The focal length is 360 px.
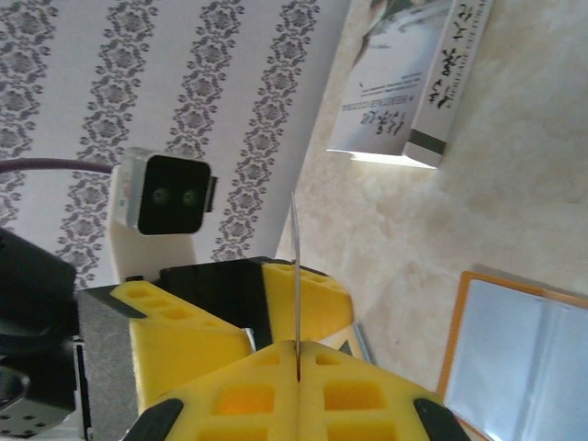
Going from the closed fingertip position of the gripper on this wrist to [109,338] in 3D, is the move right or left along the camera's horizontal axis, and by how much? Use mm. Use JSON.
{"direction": "left", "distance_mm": 63}

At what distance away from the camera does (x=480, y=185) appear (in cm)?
28.6

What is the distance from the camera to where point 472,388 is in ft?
0.796

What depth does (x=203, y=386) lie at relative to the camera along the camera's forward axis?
0.068 meters

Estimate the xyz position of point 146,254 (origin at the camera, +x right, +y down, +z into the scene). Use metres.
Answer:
(-0.080, 0.017, 0.195)

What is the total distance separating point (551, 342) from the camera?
203 mm

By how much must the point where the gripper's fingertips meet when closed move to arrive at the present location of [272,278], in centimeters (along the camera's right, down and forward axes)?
(-1.3, -0.4, 11.6)

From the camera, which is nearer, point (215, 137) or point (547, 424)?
point (547, 424)

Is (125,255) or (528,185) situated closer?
(125,255)

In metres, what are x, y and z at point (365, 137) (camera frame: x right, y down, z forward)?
(0.077, -0.094, 0.392)

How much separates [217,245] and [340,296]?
1.832 ft

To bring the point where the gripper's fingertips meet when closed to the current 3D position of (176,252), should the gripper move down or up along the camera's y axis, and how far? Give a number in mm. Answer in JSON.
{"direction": "up", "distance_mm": 20}

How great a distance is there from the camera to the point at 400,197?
378mm

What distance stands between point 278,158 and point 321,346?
2.140 feet

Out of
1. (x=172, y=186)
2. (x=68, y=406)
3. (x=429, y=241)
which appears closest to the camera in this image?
(x=172, y=186)

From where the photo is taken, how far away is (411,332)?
1.047ft

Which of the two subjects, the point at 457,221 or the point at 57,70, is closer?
the point at 457,221

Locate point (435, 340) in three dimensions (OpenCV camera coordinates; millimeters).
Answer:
(115, 94, 291)

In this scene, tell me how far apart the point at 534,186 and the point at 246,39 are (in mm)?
570

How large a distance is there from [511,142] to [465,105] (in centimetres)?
7.0

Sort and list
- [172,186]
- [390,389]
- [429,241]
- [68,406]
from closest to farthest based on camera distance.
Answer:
[390,389]
[172,186]
[68,406]
[429,241]

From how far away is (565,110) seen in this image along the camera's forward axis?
0.773 ft

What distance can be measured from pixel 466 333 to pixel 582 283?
0.272ft

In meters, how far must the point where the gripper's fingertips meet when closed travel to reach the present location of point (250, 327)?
0.133

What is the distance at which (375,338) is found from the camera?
362 mm

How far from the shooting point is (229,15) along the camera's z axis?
0.634 meters

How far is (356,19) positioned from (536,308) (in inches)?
21.15
